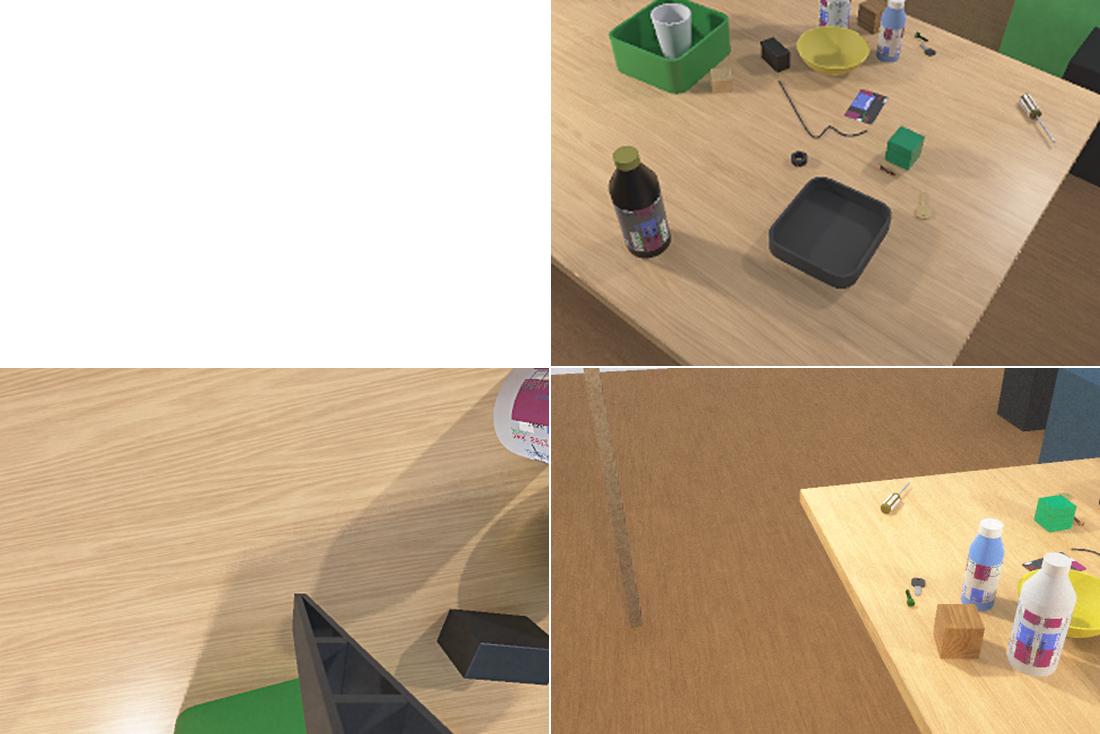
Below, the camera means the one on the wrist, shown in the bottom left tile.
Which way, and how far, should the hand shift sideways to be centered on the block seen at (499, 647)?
19 cm right to line up with the block seen at (499, 647).

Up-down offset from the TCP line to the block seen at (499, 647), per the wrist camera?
The block seen at (499, 647) is 10 cm down.

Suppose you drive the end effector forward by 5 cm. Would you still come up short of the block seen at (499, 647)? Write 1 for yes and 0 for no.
1

